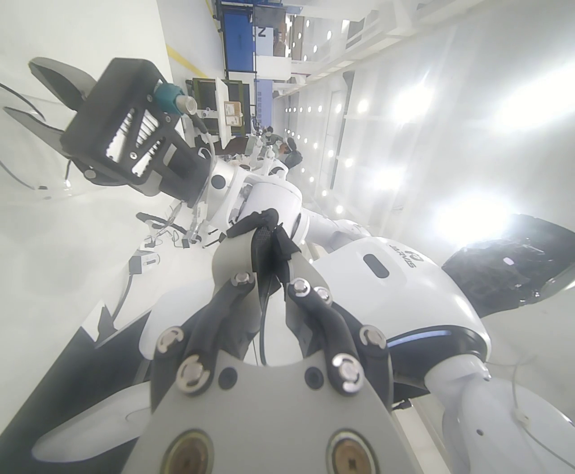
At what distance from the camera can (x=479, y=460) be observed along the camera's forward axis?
0.750ft

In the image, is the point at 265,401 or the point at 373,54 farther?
the point at 373,54

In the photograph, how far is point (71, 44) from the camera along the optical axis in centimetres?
27.3

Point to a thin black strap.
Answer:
(263,322)

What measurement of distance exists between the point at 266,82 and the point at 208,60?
2.046 metres

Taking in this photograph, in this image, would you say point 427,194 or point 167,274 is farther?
point 427,194

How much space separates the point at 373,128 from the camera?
14.537 feet

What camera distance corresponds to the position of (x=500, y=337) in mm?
2665

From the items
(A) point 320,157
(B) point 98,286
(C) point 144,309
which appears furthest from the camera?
(A) point 320,157

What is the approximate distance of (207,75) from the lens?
3282 millimetres

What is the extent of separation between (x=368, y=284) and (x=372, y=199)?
472.9 centimetres

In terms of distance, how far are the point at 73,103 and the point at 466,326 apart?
1.870ft

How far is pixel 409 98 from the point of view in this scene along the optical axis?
145.94 inches

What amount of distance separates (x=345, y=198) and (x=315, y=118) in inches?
110.36

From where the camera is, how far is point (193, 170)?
7.49 inches

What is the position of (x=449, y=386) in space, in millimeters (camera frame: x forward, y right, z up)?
(303, 262, -228)

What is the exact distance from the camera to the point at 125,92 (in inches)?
4.23

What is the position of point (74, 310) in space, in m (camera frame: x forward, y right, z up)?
(0.259, -0.262, -0.098)
